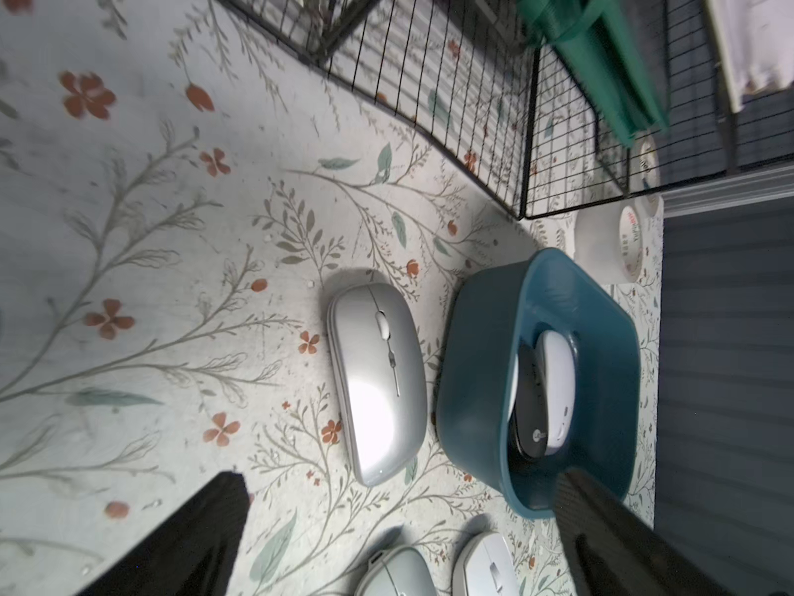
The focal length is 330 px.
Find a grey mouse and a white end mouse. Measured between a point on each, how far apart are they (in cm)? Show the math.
Grey mouse: pixel (372, 332), depth ≈ 18.2 cm
White end mouse: pixel (484, 572), depth ≈ 24.3 cm
Difference in the image plane ≈ 18.7 cm
Depth difference = 24.3 − 18.2 = 6.1 cm
Distance = √(difference in the image plane² + depth difference²) = √(18.7² + 6.1²) = 19.7 cm
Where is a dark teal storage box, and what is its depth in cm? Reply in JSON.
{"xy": [537, 294], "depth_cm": 30.2}
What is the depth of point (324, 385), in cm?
18.7
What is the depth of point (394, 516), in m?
0.216
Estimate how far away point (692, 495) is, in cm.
61.3
